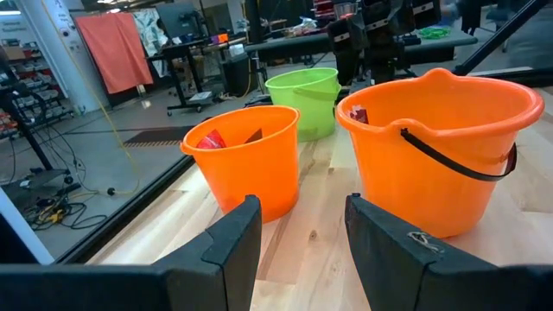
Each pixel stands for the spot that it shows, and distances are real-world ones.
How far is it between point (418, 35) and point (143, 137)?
3.491 metres

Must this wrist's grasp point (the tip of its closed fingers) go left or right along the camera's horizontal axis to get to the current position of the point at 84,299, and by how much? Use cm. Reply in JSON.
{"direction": "left", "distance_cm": 3.6}

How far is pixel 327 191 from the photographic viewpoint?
1.286ft

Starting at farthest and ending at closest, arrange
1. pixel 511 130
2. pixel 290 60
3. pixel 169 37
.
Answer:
pixel 169 37 → pixel 290 60 → pixel 511 130

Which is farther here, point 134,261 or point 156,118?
point 156,118

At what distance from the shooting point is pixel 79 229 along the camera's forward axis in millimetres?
1994

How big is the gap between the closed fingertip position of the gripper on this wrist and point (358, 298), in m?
0.178

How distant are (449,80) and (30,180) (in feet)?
11.230

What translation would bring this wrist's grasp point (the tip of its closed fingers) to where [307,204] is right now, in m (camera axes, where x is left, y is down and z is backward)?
(-0.027, 0.043, -0.265)

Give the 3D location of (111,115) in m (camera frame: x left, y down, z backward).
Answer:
(3.095, -0.787, -5.118)

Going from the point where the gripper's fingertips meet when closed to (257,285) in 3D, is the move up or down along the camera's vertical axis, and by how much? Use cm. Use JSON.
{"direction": "down", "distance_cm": 10.7}

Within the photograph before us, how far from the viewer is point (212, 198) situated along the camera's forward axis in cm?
43.2

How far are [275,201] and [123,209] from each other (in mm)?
241

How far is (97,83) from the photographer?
530.4cm

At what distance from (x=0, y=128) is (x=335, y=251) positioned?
4646mm

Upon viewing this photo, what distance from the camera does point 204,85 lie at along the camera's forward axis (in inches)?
199.19

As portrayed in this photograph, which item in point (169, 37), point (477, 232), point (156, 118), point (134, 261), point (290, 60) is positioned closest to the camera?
point (477, 232)

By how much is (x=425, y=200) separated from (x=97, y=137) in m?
4.686

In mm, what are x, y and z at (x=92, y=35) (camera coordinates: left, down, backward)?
(3346, -2197, -4976)

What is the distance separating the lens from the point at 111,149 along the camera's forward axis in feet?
11.436

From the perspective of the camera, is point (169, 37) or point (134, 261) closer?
point (134, 261)

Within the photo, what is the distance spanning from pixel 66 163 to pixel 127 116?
1.824m

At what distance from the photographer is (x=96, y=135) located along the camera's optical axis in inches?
162.06

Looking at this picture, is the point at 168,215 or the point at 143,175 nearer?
the point at 168,215

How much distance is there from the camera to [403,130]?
206 mm

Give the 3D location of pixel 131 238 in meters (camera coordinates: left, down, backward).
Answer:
(0.201, 0.109, -0.378)

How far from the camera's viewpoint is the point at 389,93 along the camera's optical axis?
1.104ft
